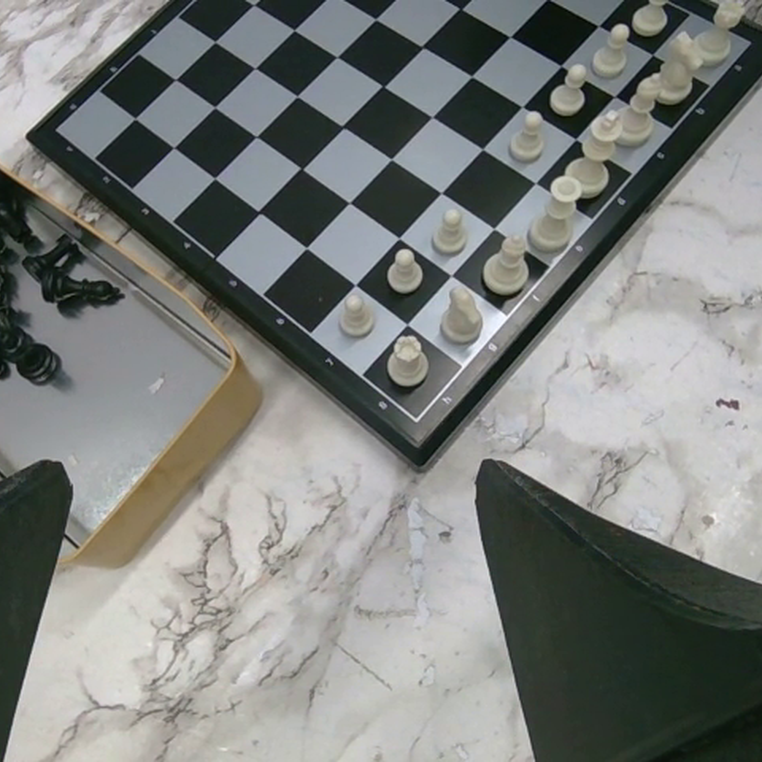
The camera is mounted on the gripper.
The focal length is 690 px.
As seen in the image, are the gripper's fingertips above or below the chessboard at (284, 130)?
Below.
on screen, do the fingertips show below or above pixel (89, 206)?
Below.
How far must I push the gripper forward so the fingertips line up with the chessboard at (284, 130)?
Roughly 25.0 centimetres.
